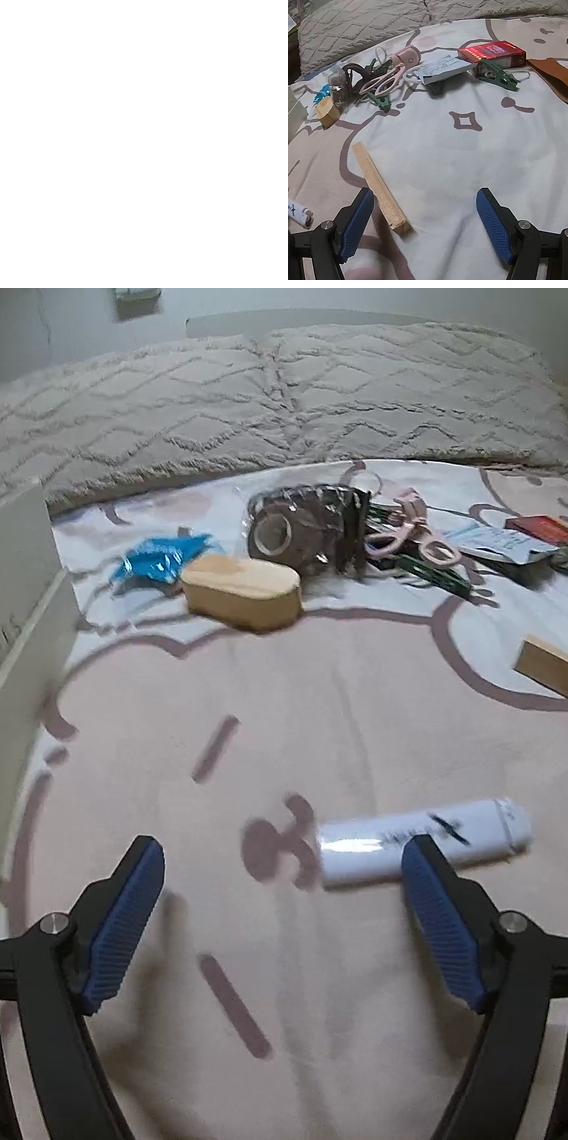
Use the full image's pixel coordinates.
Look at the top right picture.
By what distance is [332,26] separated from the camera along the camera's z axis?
1.772 ft

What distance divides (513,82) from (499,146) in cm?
9.2

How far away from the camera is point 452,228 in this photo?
0.101 meters

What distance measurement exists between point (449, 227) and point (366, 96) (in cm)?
22.6

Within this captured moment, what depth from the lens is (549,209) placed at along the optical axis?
8.6 cm

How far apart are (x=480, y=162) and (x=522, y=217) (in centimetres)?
5.3

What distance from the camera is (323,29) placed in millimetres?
545

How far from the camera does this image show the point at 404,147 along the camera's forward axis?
0.160m

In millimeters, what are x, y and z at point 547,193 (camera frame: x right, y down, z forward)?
(82, 35, 93)

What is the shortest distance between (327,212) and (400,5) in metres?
0.691

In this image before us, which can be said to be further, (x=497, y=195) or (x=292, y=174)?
(x=292, y=174)

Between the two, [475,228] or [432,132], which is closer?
[475,228]

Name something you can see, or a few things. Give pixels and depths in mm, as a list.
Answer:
- wooden strip [380,186]: 127 mm
- red box [492,54]: 196 mm
- brown leather strap [564,81]: 131 mm

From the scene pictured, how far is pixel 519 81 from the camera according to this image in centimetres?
17.8

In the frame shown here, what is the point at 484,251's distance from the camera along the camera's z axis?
8.4 centimetres

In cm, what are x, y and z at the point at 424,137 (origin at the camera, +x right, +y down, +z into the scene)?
(-0.3, -0.2, 16.0)

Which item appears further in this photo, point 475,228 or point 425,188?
point 425,188

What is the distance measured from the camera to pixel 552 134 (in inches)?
4.70
